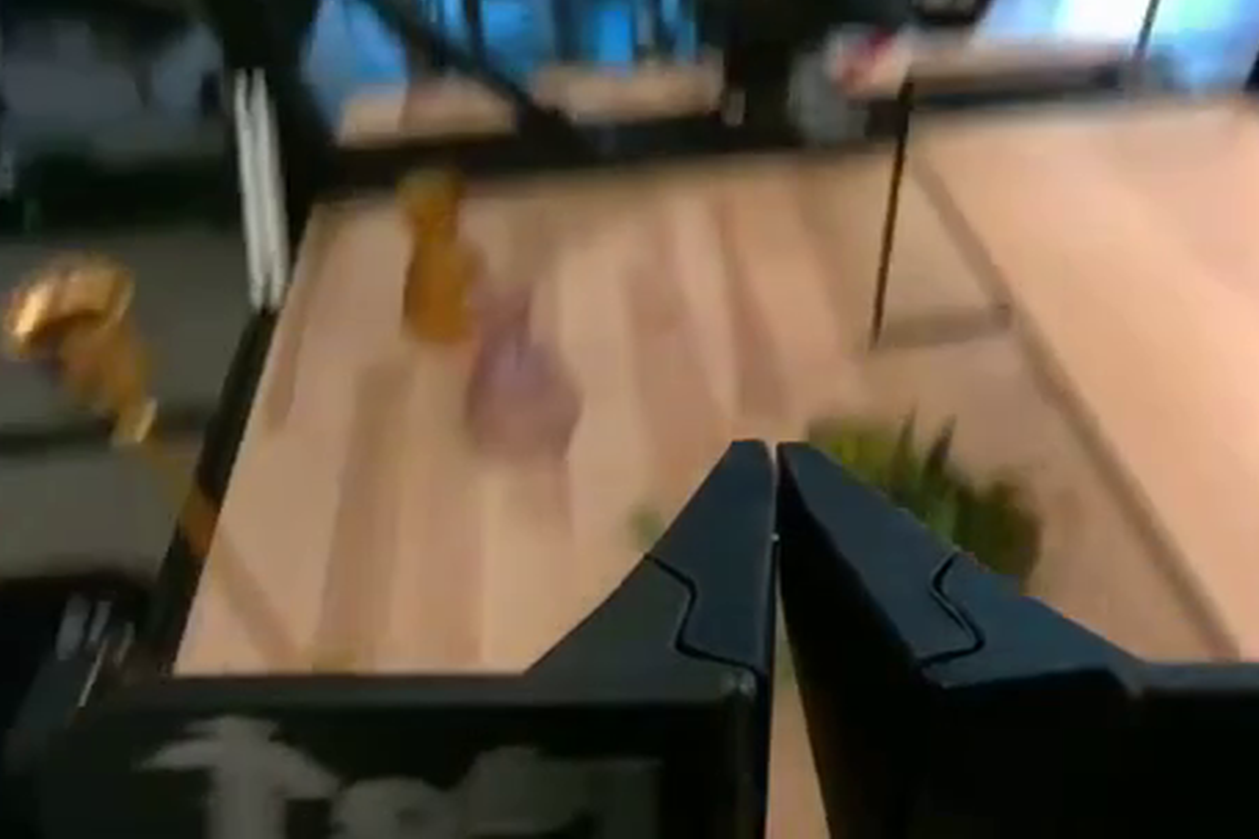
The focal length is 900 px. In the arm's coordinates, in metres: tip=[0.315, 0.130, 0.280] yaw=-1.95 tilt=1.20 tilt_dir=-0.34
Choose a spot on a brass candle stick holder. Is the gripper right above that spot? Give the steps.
Brass candle stick holder: at (62, 329)
Where the gripper would land: below the image
Offset right in the image ≈ -0.182 m
Offset up in the image ≈ 0.102 m
Image right, in the arm's axes = (cos(yaw), sin(yaw)) = (cos(-1.95), sin(-1.95)) = (-0.370, -0.929)
Image up, in the arm's axes = (-sin(yaw), cos(yaw)) = (0.929, -0.370)
Move = offset right × image right + offset up × image up = -0.182 × (-0.370, -0.929) + 0.102 × (0.929, -0.370) = (0.162, 0.131) m
Target = tip + move = (0.315, 0.130) + (0.162, 0.131) = (0.477, 0.261) m
Length of the move = √(0.162² + 0.131²) = 0.208 m
Lined up (within 0.02 m)? 0.208 ≥ 0.02, so no
